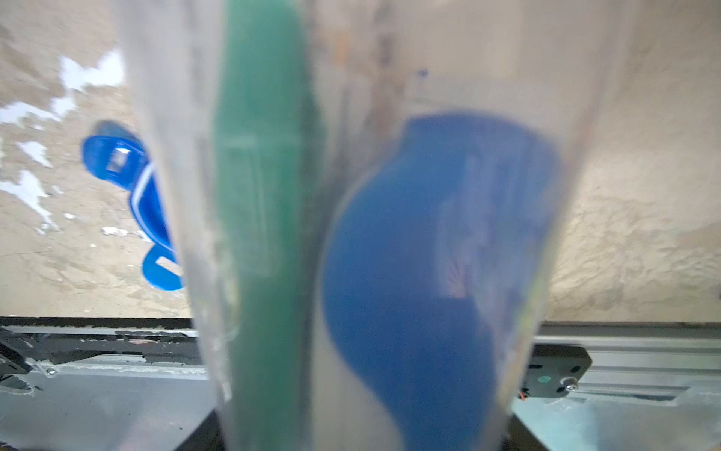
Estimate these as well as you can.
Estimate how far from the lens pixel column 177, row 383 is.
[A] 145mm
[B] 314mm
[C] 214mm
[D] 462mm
[B] 314mm
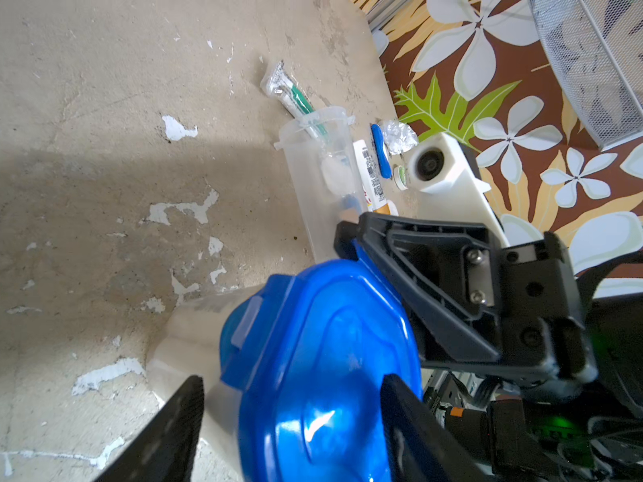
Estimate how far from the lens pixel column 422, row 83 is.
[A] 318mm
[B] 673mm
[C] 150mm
[B] 673mm
